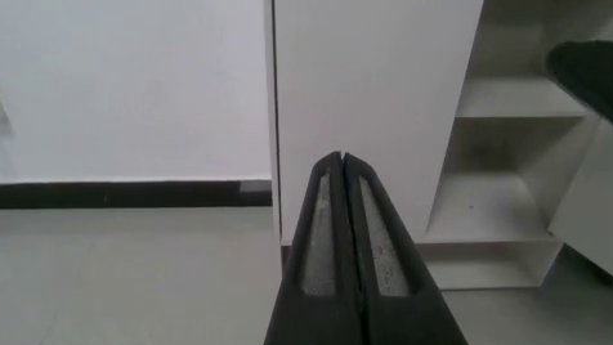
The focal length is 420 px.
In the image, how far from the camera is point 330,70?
45.1 cm

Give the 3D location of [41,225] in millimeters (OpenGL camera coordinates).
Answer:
(-488, -99, -762)

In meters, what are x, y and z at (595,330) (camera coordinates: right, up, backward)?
(0.460, -0.251, -0.650)

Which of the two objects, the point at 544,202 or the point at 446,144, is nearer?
the point at 446,144

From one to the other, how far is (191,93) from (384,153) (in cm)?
35.3

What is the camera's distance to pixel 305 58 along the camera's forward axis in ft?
1.45

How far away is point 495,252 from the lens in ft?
2.39

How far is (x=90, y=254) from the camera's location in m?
0.72

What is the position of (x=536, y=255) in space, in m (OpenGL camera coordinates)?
(0.384, -0.139, -0.691)

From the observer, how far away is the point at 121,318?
0.63 meters

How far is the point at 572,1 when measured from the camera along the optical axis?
58.7 cm

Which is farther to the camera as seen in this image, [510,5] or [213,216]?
[213,216]

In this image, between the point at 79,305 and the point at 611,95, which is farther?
the point at 79,305

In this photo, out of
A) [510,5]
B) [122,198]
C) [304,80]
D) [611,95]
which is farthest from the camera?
[122,198]

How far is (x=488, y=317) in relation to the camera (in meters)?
0.67

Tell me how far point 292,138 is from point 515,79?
38.1 centimetres

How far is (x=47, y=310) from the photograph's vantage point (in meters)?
0.64

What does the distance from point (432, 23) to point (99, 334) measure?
0.62 m

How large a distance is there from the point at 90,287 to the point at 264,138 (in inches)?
14.90

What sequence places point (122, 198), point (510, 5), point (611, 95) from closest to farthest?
point (611, 95), point (510, 5), point (122, 198)

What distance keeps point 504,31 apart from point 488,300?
43.7 centimetres

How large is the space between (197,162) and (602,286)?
2.437 feet

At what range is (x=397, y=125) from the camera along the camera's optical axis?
496 mm
